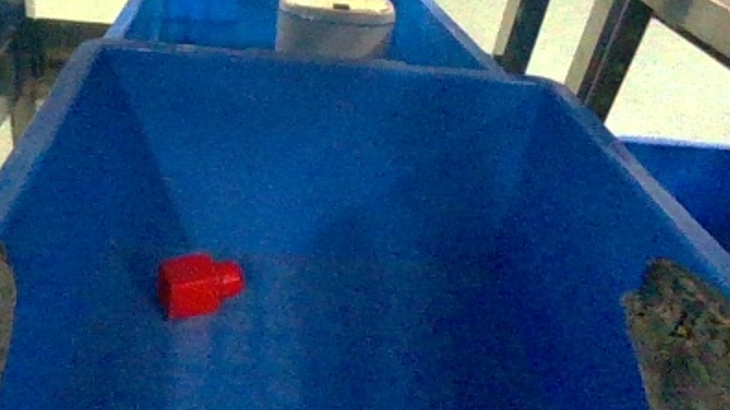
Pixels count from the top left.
> How far the fingers are from the red block at (x=198, y=285)?
43.3 cm.
